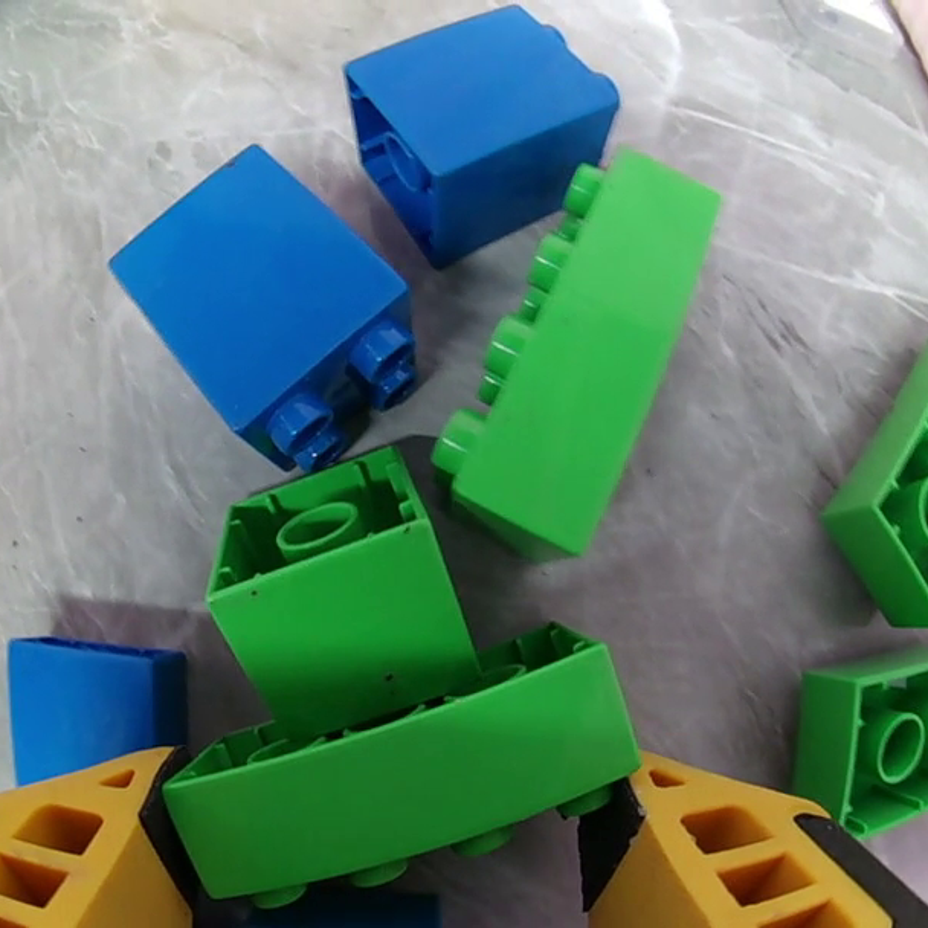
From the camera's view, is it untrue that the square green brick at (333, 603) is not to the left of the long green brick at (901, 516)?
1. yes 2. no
1
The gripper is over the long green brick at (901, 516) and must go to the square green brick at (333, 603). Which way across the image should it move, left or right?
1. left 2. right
1
